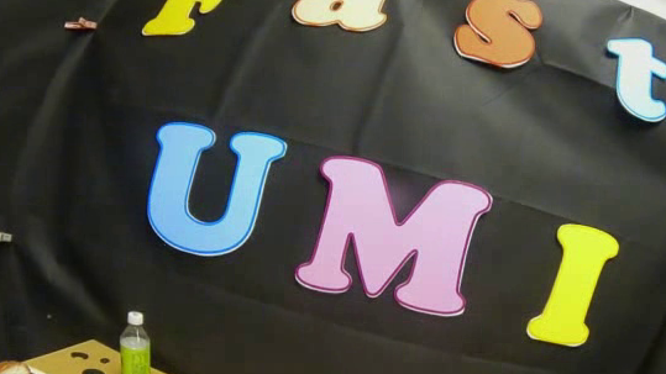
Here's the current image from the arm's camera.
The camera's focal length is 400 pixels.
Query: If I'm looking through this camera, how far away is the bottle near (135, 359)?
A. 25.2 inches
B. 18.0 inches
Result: A
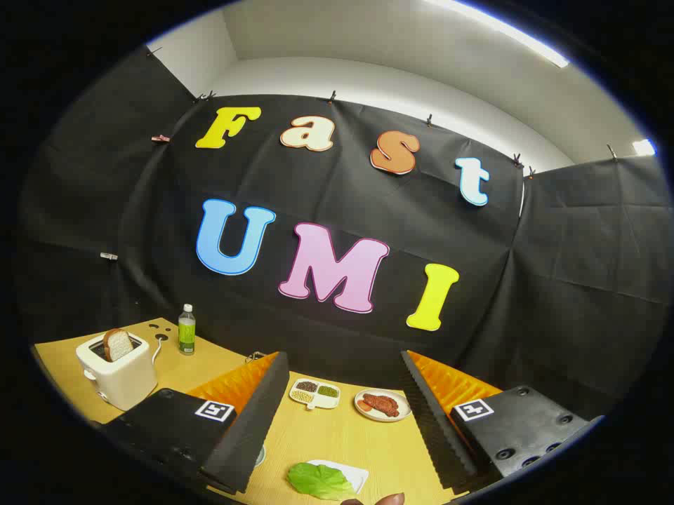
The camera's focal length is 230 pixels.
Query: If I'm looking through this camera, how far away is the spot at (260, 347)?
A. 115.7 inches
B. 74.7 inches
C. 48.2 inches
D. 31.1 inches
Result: D
